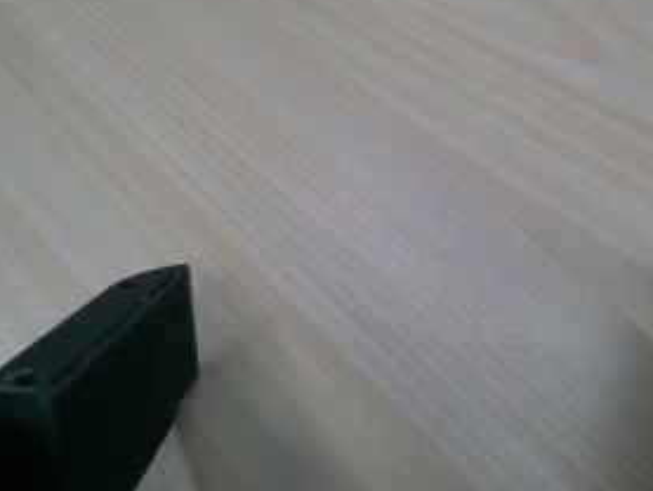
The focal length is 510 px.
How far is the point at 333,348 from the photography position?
10.1cm

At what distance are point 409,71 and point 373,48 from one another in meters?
0.013

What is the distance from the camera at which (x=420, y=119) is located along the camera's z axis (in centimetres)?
12.5

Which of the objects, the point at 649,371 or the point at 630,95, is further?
the point at 630,95

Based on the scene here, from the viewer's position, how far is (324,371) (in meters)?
0.099

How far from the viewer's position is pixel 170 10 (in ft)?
0.496

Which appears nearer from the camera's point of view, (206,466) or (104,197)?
(206,466)

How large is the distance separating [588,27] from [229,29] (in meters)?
0.100

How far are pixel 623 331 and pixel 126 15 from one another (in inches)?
5.99

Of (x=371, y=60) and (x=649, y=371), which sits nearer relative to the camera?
(x=649, y=371)

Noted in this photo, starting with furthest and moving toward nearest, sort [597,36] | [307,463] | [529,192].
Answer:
[597,36], [529,192], [307,463]

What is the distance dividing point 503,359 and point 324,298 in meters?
0.038

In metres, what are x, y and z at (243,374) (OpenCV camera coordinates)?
(-0.016, 0.025, 0.100)

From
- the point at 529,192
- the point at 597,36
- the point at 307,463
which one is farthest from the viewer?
the point at 597,36

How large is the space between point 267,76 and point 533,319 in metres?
0.090

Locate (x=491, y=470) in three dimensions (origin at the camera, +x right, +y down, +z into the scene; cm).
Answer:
(2.9, 4.0, 8.7)

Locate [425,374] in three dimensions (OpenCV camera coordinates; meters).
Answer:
(0.019, 0.025, 0.096)

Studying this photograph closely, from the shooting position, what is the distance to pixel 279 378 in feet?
0.325

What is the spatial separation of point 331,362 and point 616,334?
0.057 meters

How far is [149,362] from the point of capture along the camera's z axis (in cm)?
7.3

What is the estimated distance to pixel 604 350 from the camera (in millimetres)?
95

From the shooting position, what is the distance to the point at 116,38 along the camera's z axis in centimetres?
14.7

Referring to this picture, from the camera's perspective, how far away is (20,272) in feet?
0.378
